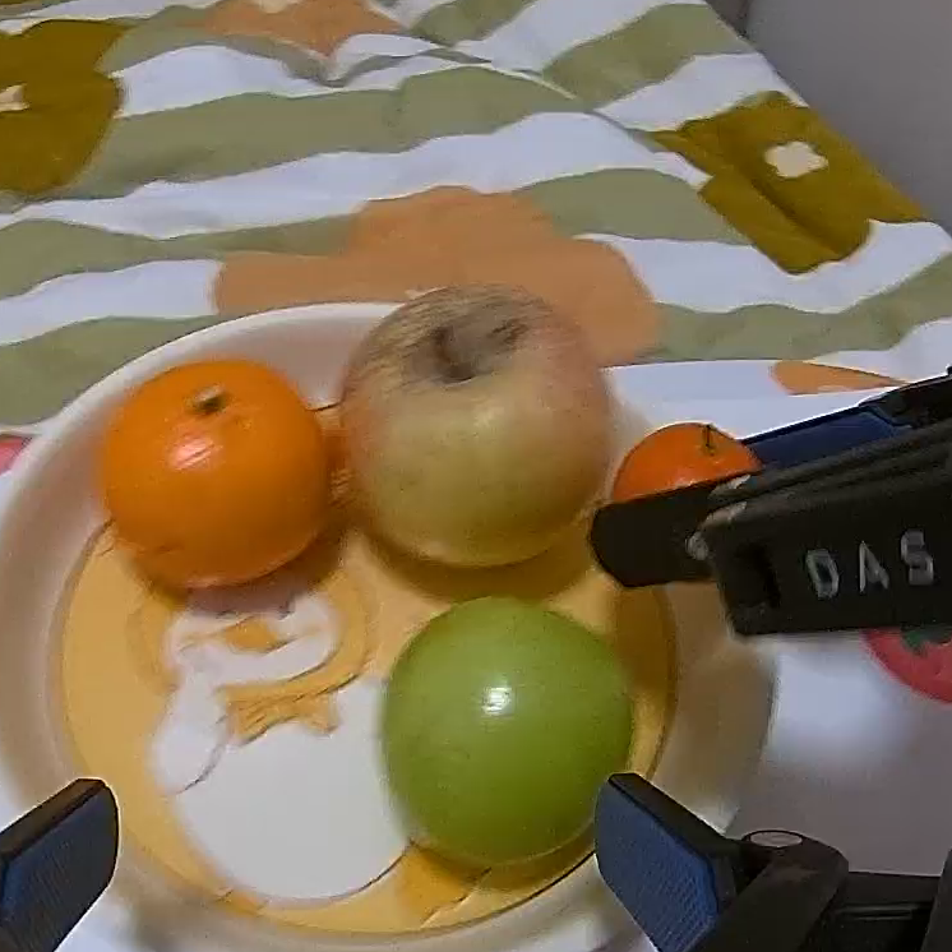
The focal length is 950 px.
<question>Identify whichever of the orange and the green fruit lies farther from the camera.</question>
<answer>the orange</answer>
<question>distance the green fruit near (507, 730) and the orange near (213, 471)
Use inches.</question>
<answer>Straight line: 3.7 in.</answer>
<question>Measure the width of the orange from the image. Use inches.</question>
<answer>About 2.3 in.</answer>
